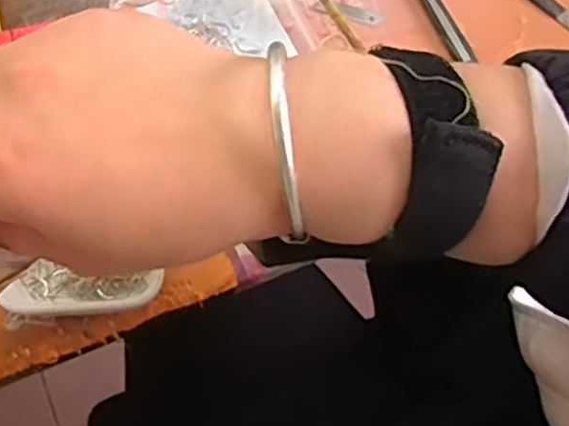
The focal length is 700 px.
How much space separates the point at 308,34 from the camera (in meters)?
0.425

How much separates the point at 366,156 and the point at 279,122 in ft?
0.086

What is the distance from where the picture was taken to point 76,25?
21.1cm

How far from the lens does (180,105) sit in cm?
19.9

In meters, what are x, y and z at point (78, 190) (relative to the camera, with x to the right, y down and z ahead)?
(-0.057, -0.007, 0.189)

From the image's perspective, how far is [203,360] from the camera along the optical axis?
1.622 feet

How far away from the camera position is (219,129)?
0.646 ft

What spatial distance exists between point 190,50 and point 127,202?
0.054m

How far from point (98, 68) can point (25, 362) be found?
205mm

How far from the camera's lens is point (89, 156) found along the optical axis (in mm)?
188

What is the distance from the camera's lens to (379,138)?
7.85 inches

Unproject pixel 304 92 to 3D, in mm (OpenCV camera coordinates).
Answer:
(5, -36, 203)

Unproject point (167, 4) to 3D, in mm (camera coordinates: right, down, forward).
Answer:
(-73, -130, 420)

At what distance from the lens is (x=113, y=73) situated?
0.658ft

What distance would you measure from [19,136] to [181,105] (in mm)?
46

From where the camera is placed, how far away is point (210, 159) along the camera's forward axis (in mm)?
195

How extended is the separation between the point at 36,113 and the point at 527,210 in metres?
0.143
